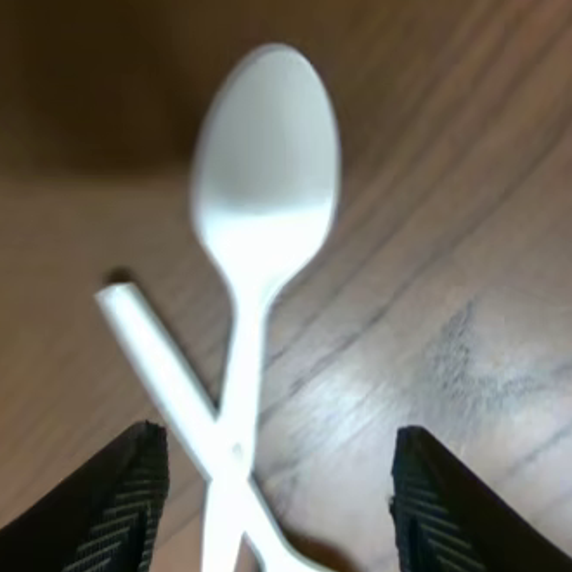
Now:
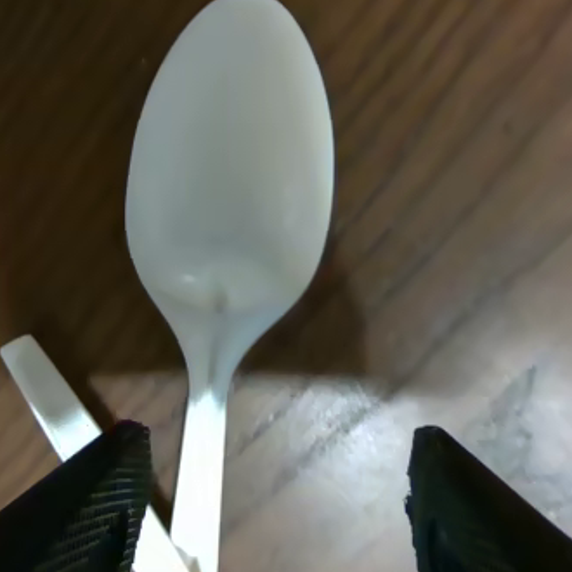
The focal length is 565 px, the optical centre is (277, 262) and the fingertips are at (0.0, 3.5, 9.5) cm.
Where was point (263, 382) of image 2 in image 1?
[285, 314]
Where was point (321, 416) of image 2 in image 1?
[325, 340]
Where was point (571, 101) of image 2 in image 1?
[493, 124]
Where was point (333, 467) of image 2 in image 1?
[333, 376]
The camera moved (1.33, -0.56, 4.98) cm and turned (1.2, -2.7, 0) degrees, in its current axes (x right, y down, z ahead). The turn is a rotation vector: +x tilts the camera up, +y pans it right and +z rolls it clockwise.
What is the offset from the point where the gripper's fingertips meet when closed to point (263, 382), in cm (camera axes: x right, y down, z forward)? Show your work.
Match in image 1: (285, 314)
Lens distortion: small
Without the rotation = (285, 314) rotated by (-1.2, 2.7, 0) degrees = (312, 326)
Disparity in y = 326 - 382 = -56 px
Pixels from centre = 326 - 262 = 64 px
Depth = (focal length * move down - pixels from centre * move ahead) / disparity = (565 * (-0.56) - 64 * 4.98) / (-56) = (-316.4 - 318.72) / (-56) = -635.12 / (-56) = 11.3 cm
Right of the camera = (x - centre x) * depth / focal length = (263 - 277) * 11.3 / 565 = -0.3 cm
Down from the camera = (y - centre y) * depth / focal length = (382 - 262) * 11.3 / 565 = 2.4 cm
Offset = (right, down, depth) - fingertips = (-0.3, 2.4, 11.3) - (0.0, 3.5, 9.5) = (-0.3, -1.1, 1.8) cm
Would closing now pinch that exact spot? no
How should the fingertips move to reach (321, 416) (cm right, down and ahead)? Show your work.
Match in image 1: (325, 340)
Lens distortion: small
Without the rotation = (325, 340) rotated by (-1.2, 2.7, 0) degrees = (352, 353)
Disparity in y = 353 - 416 = -63 px
Pixels from centre = 353 - 262 = 91 px
Depth = (focal length * move down - pixels from centre * move ahead) / disparity = (565 * (-0.56) - 91 * 4.98) / (-63) = (-316.4 - 453.18) / (-63) = -769.58 / (-63) = 12.2 cm
Right of the camera = (x - centre x) * depth / focal length = (321 - 277) * 12.2 / 565 = 1.0 cm
Down from the camera = (y - centre y) * depth / focal length = (416 - 262) * 12.2 / 565 = 3.3 cm
Offset = (right, down, depth) - fingertips = (1.0, 3.3, 12.2) - (0.0, 3.5, 9.5) = (1.0, -0.2, 2.7) cm
Would closing now pinch that exact spot? no
